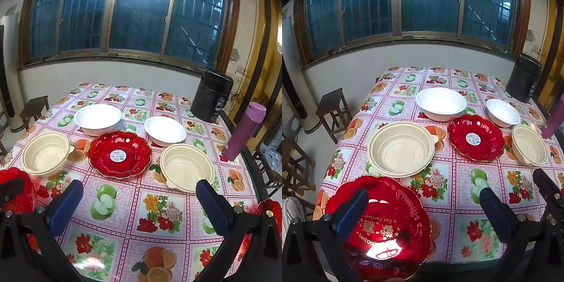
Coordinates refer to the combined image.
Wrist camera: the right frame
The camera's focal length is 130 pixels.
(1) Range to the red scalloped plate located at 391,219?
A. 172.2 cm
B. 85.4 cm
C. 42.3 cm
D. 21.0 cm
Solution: D. 21.0 cm
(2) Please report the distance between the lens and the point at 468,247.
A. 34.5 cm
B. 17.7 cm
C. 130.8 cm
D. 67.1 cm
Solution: B. 17.7 cm
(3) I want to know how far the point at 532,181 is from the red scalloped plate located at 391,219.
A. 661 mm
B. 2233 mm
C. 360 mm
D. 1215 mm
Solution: C. 360 mm
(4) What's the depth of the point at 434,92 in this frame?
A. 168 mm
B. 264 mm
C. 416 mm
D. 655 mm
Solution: C. 416 mm
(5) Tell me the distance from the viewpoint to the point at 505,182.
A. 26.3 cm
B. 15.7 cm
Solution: A. 26.3 cm
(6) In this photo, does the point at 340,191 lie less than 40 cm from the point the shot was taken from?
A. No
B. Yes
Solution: B. Yes
